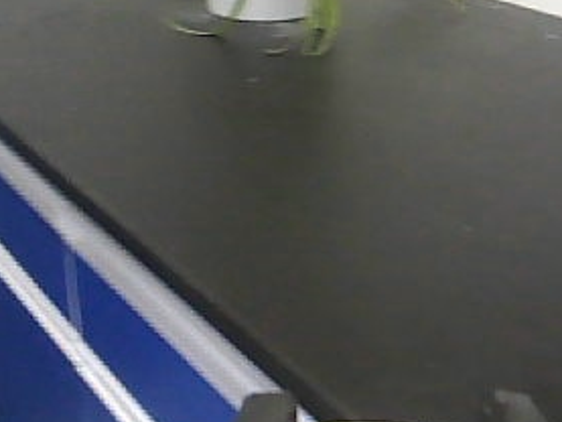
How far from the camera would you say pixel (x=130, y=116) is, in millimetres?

956 mm.

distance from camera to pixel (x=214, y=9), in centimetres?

130.3 cm.

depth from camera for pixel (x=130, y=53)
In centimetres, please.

115.1 cm.

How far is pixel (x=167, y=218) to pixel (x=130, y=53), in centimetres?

45.1 cm.

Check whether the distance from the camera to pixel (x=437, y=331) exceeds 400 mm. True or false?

True.

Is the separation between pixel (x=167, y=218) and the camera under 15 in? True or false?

False.

